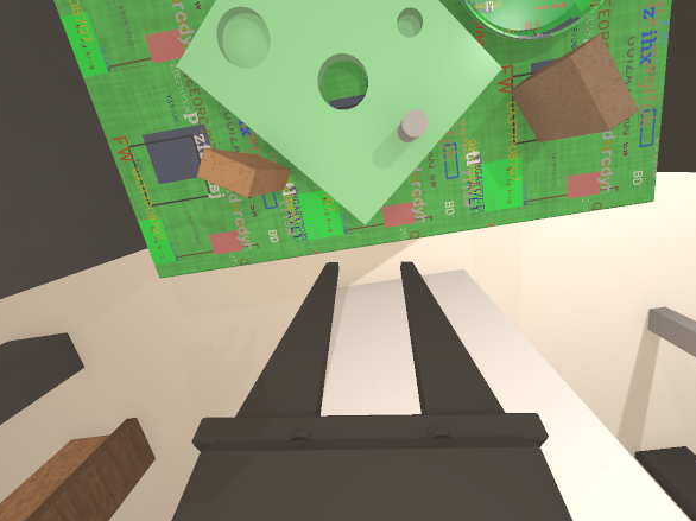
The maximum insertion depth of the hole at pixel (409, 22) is 1.0 centimetres.
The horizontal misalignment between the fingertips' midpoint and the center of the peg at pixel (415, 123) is 8.6 centimetres.
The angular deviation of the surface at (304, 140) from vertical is 90 degrees.
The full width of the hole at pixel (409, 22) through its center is 2.1 centimetres.
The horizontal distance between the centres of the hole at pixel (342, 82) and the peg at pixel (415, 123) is 6.9 centimetres.
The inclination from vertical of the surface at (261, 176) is 0 degrees.
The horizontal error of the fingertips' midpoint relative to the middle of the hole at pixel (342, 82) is 12.2 centimetres.
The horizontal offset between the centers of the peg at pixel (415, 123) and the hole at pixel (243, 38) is 15.6 centimetres.
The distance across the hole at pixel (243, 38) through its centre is 4.5 centimetres.
